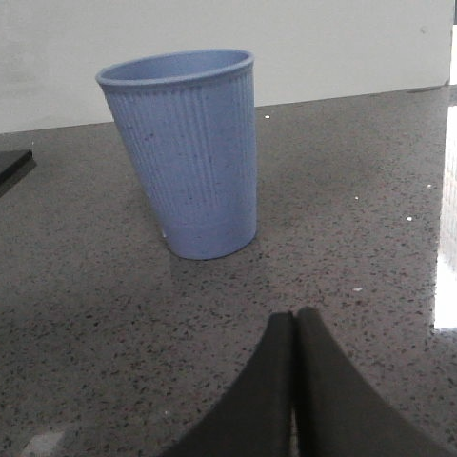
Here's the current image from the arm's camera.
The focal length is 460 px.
How far is the light blue ribbed cup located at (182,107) beyond where the jaws currently end, along the gripper axis? Tell me briefly.

Estimated 5.0 in.

which way in the cam pic up or down so the jaws face the light blue ribbed cup
Tell me briefly.

Up from the camera's view.

lateral delta fingertips to the light blue ribbed cup
Tell me briefly.

For the light blue ribbed cup: 2.1 in left.

